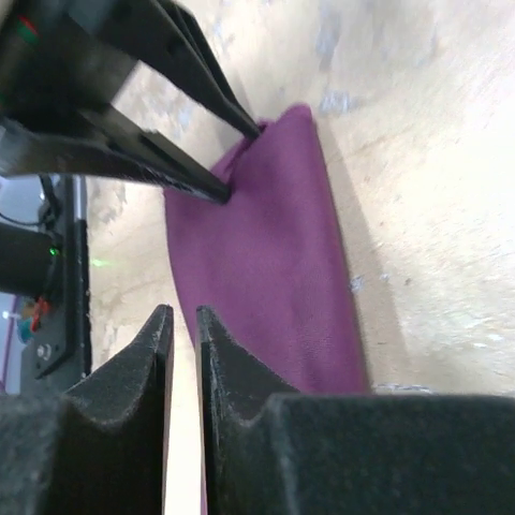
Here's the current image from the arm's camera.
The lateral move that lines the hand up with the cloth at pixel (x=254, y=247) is 33 mm to the right.
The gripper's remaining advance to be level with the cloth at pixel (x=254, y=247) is 65 mm.
